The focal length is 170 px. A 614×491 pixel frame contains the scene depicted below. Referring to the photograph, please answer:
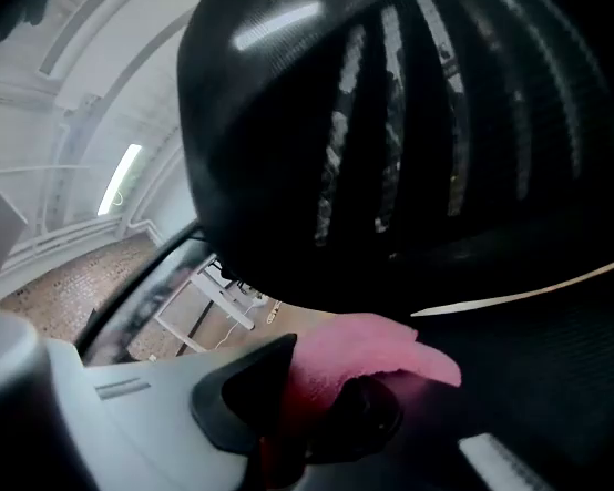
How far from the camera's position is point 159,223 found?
271.7cm

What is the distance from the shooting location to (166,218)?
2731 mm

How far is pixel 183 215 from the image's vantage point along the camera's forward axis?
2788mm

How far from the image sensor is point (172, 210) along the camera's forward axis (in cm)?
270.2

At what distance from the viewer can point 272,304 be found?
1424 mm
